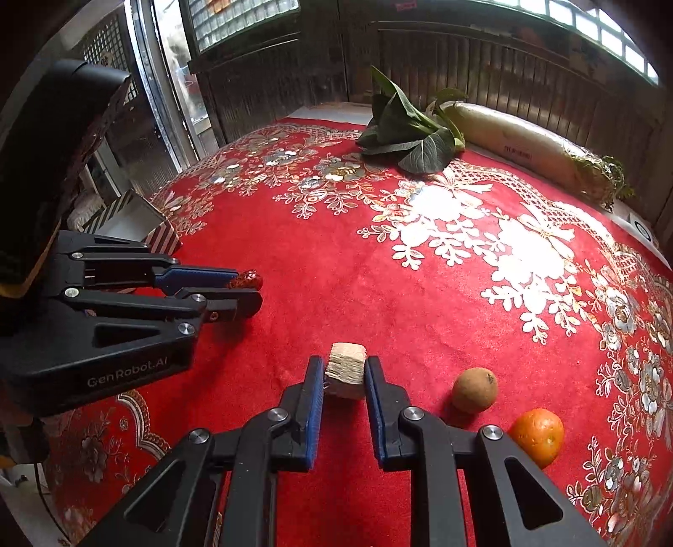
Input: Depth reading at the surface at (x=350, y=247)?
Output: around 19.8 centimeters
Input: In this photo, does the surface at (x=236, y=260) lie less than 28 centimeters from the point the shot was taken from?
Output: yes
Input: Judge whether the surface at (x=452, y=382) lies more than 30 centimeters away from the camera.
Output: no
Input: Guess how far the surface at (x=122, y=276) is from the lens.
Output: around 10.7 centimeters
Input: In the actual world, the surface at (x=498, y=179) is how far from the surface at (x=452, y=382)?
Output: around 25.2 centimeters
